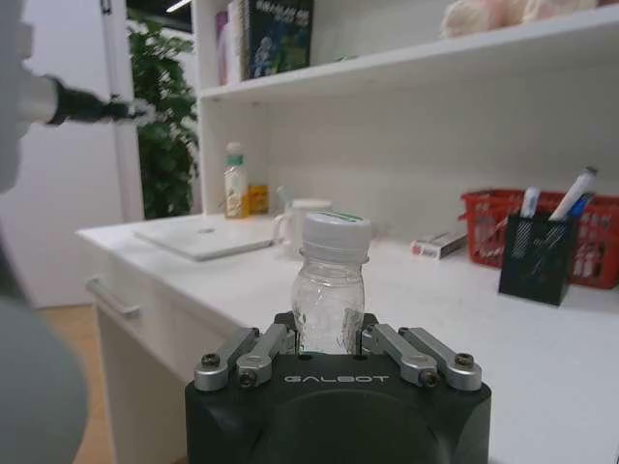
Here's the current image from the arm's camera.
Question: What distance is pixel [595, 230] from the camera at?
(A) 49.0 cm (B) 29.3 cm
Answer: A

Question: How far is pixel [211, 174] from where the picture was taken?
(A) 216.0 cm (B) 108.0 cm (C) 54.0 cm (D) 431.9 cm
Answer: B

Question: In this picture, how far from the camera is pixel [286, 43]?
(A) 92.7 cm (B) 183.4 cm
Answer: A

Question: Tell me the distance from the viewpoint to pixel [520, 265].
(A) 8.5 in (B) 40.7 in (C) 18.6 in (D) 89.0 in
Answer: C

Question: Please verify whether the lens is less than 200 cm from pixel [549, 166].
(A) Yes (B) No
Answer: A

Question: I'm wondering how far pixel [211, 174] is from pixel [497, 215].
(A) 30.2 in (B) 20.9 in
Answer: A

